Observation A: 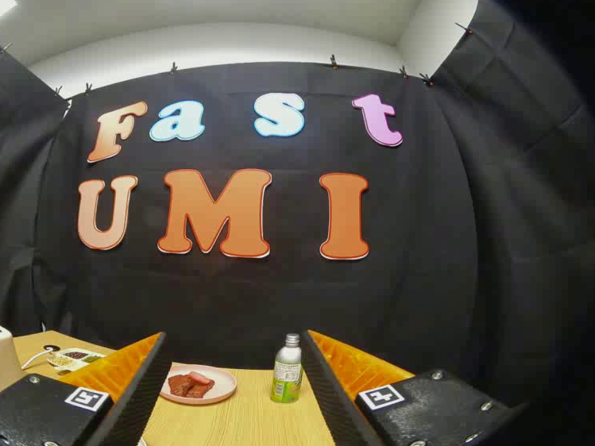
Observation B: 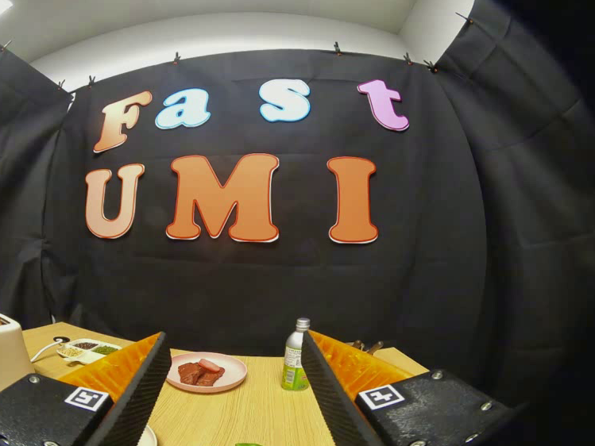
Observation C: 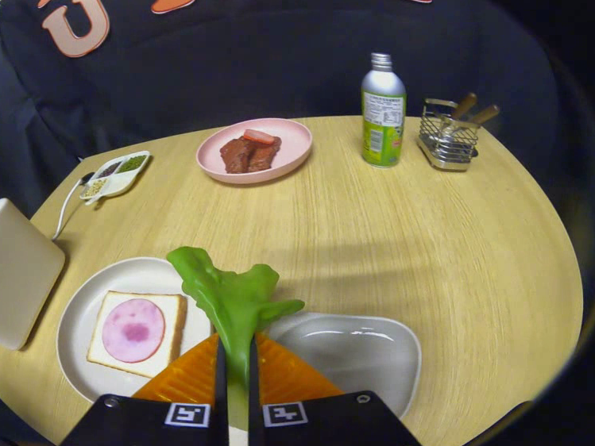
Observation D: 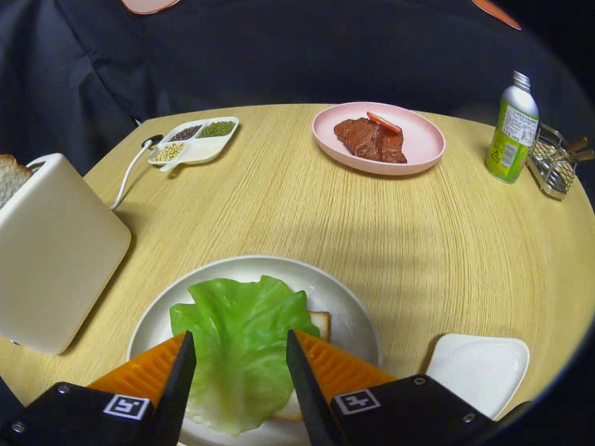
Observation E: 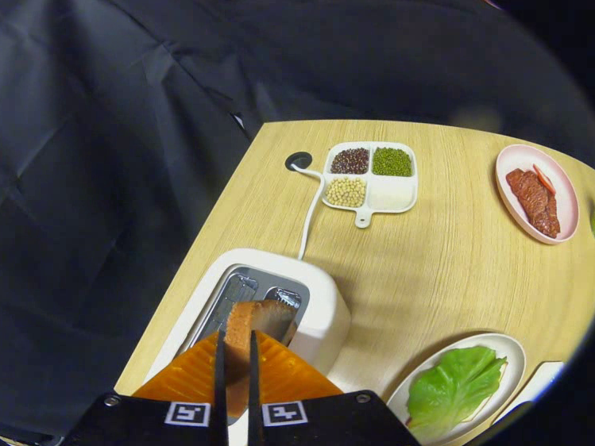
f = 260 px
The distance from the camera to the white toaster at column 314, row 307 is 6.8 inches.
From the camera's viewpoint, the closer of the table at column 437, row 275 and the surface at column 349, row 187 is the table at column 437, row 275.
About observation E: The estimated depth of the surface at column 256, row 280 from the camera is 8.0 inches.
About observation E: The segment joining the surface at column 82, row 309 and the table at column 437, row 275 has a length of 33.6 inches.
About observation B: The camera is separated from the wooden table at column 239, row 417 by 13.0 inches.
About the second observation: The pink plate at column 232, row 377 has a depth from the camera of 19.1 inches.
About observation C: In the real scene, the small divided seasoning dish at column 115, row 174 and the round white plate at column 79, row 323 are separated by 15.7 inches, point to point.
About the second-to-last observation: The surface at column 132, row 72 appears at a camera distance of 25.8 inches.
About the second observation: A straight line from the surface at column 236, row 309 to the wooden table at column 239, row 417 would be 18.2 inches long.
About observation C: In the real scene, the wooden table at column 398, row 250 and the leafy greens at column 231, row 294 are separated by 8.0 inches, point to point.
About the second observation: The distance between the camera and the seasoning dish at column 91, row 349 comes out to 17.9 inches.
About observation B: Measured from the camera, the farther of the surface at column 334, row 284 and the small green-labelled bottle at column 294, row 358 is the surface at column 334, row 284.
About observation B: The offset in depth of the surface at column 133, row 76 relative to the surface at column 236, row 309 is 7.9 inches.
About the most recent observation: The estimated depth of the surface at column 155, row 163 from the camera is 31.0 inches.
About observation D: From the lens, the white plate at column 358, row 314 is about 7.2 inches away.
